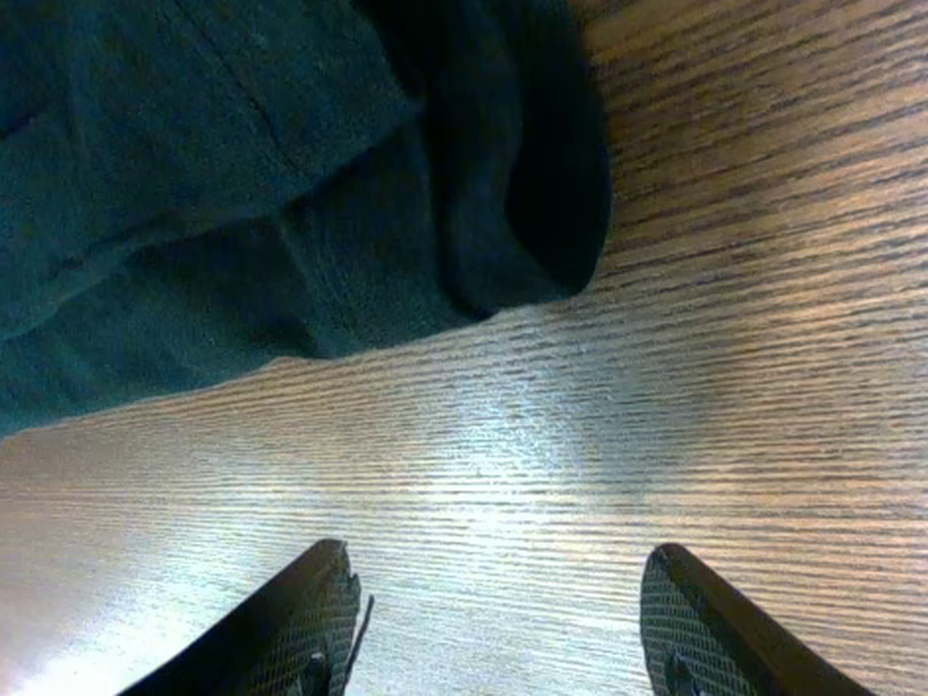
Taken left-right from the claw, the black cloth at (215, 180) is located 0.041 meters left.
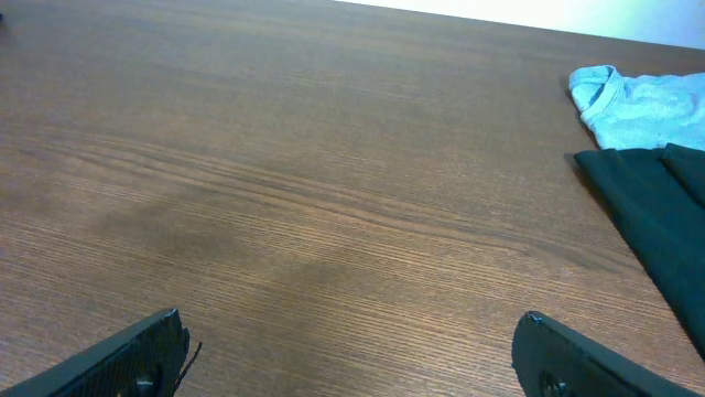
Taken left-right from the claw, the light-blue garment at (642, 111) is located 0.308 meters right.
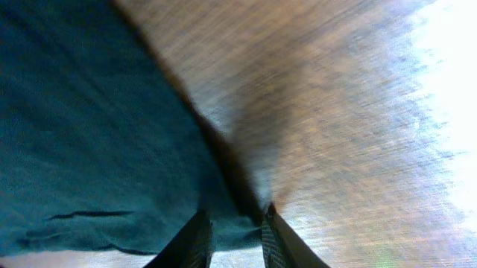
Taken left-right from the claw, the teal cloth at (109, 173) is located 0.054 meters left.
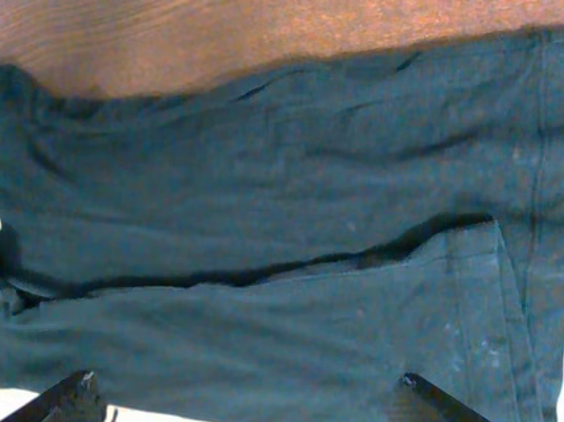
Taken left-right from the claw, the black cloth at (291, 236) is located 0.030 meters right.
